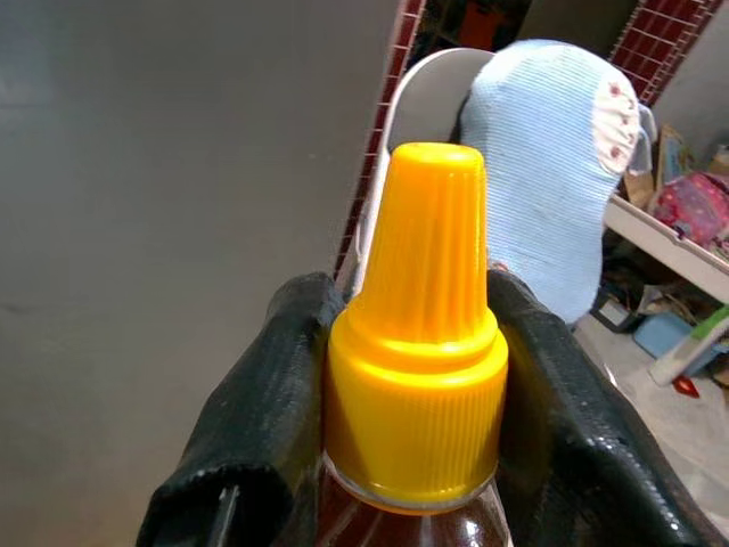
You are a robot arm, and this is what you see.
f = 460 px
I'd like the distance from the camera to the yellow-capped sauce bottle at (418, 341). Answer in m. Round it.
0.06 m
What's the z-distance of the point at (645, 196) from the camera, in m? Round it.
1.37 m
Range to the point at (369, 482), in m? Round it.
0.07 m
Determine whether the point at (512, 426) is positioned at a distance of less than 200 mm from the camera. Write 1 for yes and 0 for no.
1
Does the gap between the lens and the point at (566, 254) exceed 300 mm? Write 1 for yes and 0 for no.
1
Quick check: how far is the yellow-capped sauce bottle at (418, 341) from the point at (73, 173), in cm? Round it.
23 cm
